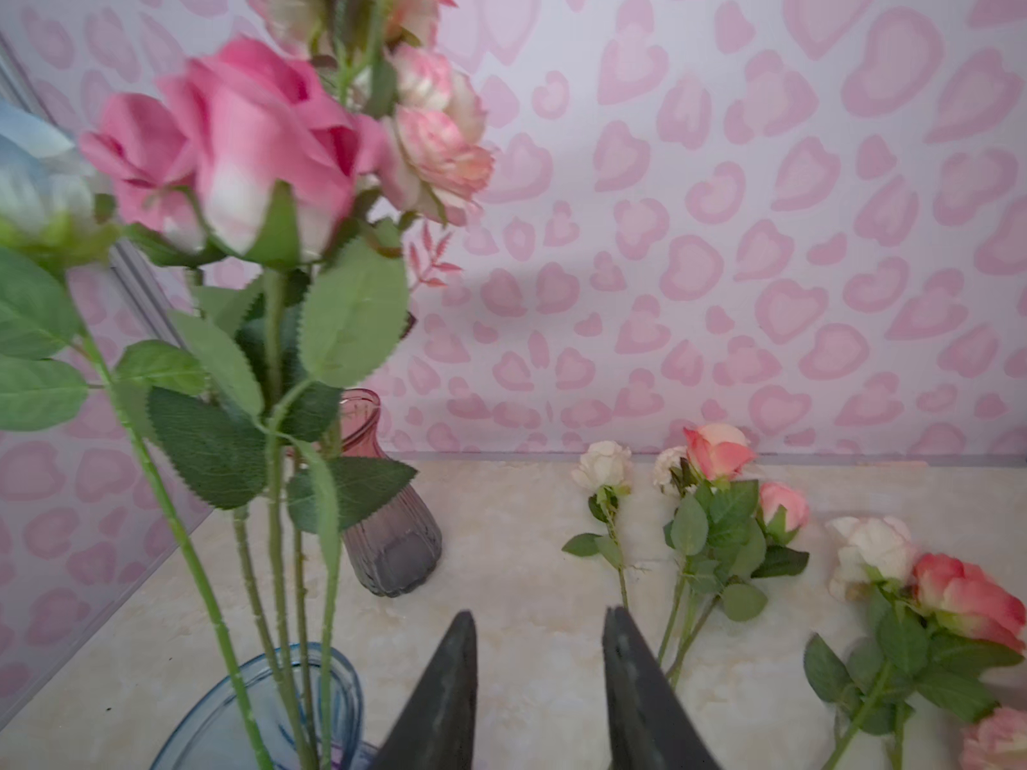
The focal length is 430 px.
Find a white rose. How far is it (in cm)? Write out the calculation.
Pixel: (603, 469)
Edge pixels: (577, 467), (630, 467)
Span in pixels = 630 - 577 = 53 px
Real span ≈ 6.9 cm
Distance from the camera = focal length · real span / span in pixels = 430 · 6.9 / 53 = 56.0 cm
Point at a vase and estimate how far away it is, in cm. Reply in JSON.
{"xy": [394, 543], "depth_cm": 46.9}
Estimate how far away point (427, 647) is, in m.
0.451
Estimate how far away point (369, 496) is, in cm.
19.9
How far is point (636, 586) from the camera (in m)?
0.462
